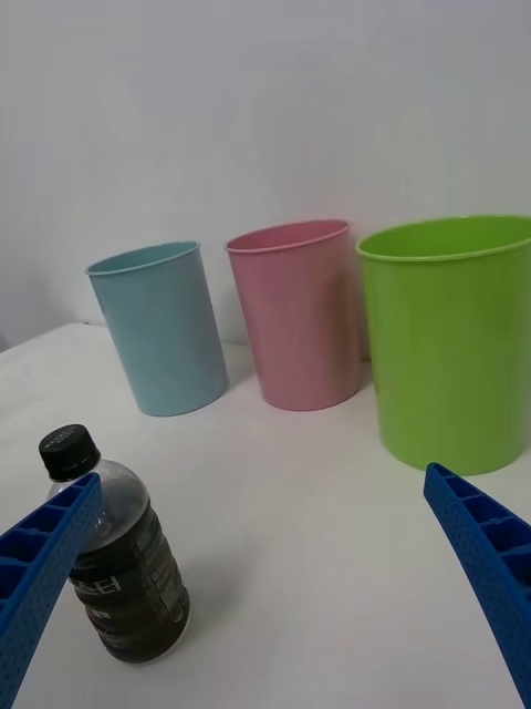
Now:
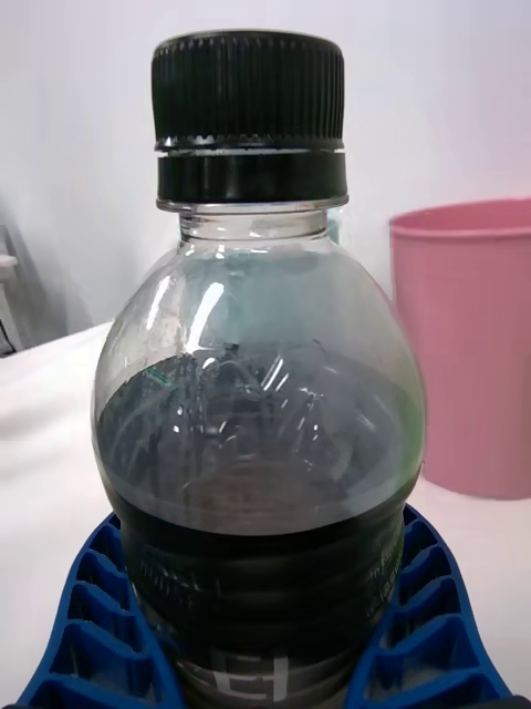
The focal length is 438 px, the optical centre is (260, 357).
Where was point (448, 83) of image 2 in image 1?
[260, 148]
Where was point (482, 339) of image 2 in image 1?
[282, 310]
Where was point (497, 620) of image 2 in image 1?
[300, 465]
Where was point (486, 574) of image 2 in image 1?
[299, 447]
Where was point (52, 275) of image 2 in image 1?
out of view
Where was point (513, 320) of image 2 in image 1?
[295, 297]
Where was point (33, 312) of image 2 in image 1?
out of view
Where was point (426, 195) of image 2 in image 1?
[260, 220]
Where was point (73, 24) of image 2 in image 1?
out of view
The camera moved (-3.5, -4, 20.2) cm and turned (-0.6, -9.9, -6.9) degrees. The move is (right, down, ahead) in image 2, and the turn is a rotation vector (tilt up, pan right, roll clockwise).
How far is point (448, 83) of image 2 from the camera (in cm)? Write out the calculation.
Match in image 1: (260, 148)
Lens distortion: too large to triangulate
Depth ~ 40.3 cm
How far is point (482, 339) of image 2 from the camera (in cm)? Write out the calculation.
Match in image 1: (282, 310)
Lens distortion: small
With the camera's turn undone = (282, 310) rotated by (0.6, 9.9, 6.9) degrees = (365, 312)
Disparity in x = 365 - 482 = -117 px
Pixels from centre = 365 - 260 = 105 px
Depth = (focal length * move right - pixels from centre * move ahead) / disparity = (438 * (-3.5) - 105 * 20.2) / (-117) = (-1533 - 2121) / (-117) = -3654 / (-117) = 31.2 cm
